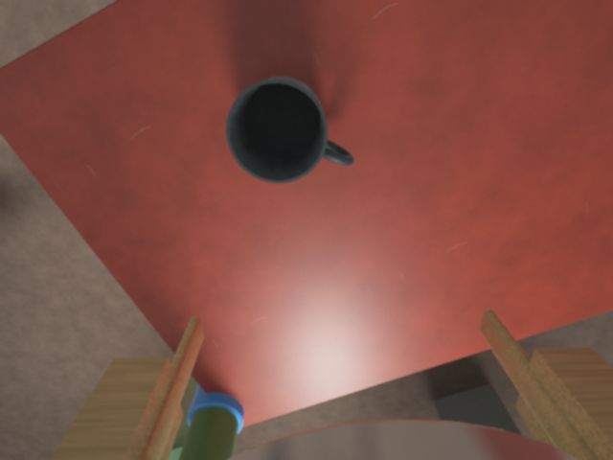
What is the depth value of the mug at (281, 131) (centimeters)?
39.8 cm.
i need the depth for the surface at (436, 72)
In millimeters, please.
377 mm.
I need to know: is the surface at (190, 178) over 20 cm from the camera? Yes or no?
Yes.
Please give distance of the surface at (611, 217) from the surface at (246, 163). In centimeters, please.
45.9 cm.
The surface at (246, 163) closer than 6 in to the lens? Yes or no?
No.
